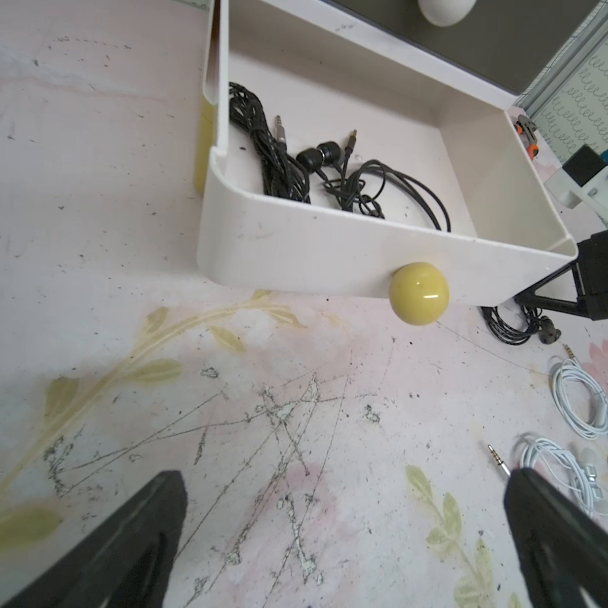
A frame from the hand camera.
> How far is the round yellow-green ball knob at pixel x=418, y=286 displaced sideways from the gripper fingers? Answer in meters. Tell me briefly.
Probably 0.033 m right.
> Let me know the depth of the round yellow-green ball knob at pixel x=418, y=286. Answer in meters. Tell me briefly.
About 0.157 m.
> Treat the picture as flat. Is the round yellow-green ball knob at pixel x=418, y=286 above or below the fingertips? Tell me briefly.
The round yellow-green ball knob at pixel x=418, y=286 appears above the fingertips in the picture.
